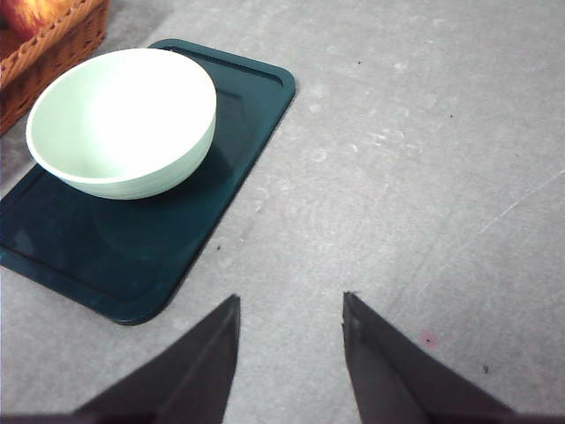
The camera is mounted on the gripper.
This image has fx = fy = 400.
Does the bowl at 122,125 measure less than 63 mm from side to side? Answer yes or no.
no

